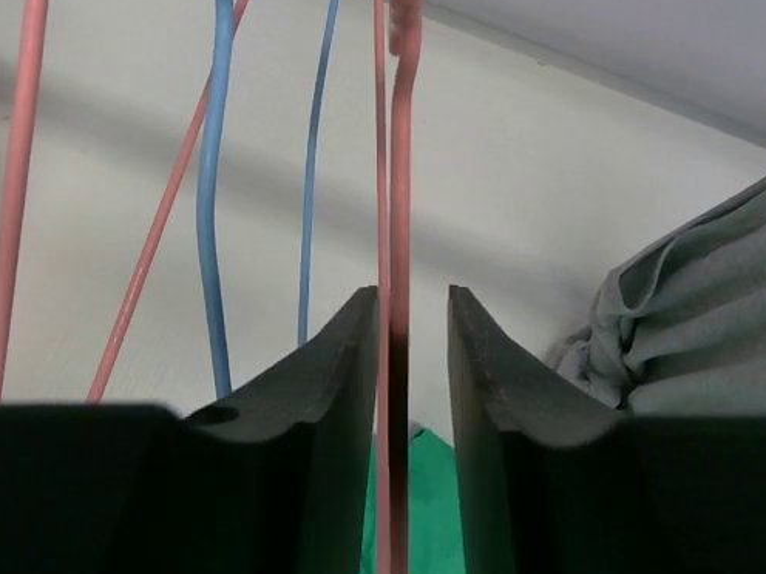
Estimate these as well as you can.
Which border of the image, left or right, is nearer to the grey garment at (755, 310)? right
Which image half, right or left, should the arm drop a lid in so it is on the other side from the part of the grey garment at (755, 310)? left
